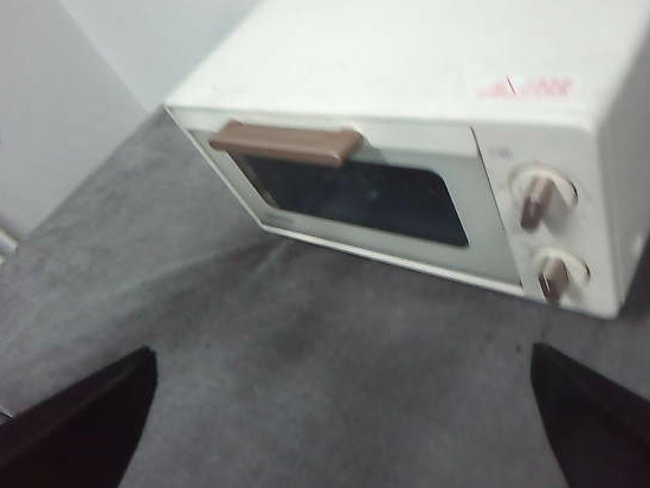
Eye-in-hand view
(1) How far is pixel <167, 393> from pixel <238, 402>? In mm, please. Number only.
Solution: 87
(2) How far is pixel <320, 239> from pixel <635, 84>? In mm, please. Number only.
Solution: 332
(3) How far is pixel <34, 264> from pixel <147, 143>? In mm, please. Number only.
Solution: 261
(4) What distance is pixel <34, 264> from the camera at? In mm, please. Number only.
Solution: 810
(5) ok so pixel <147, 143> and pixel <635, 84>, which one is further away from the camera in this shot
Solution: pixel <147, 143>
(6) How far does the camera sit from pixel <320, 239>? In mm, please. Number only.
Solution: 548
